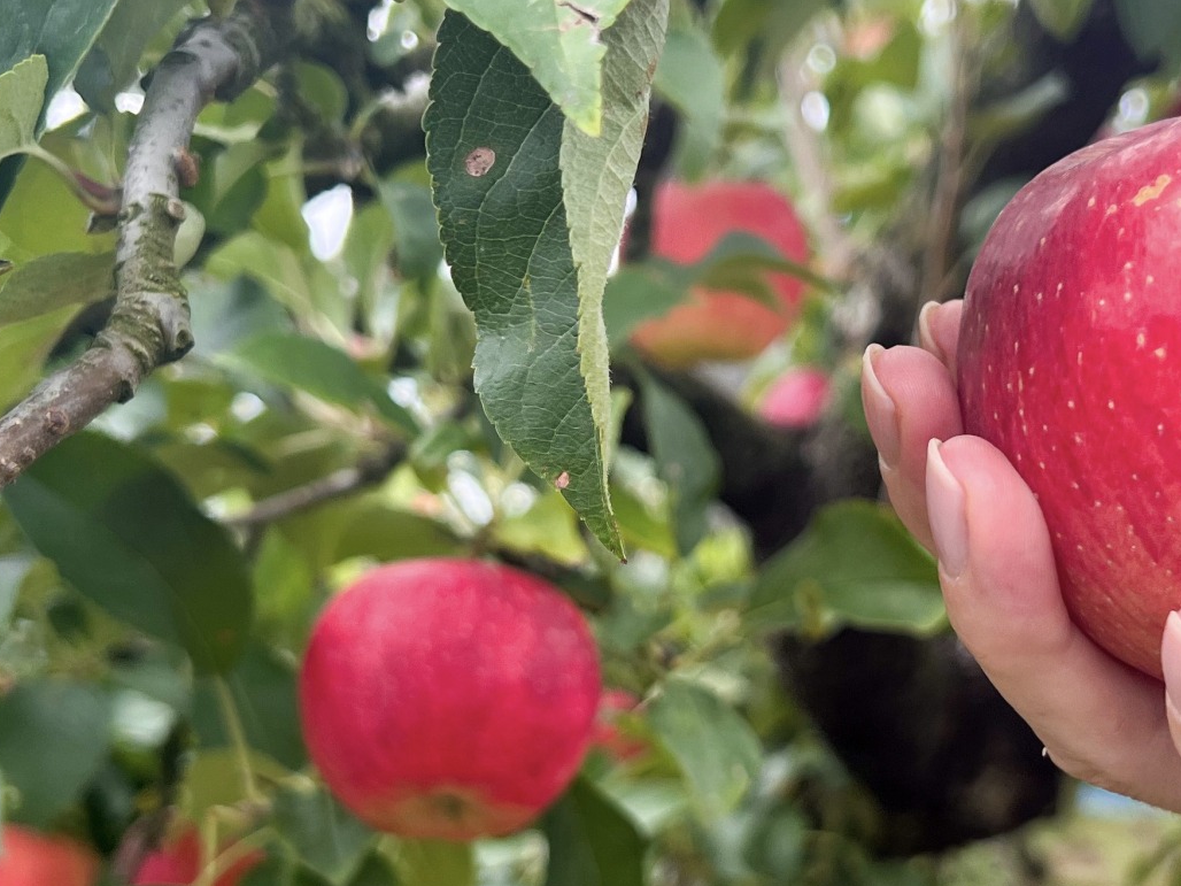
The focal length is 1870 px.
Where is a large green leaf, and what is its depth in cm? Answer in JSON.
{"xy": [539, 240], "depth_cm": 23.7}
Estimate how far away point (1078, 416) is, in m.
0.277
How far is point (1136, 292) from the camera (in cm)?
27.0
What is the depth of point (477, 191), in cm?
23.5
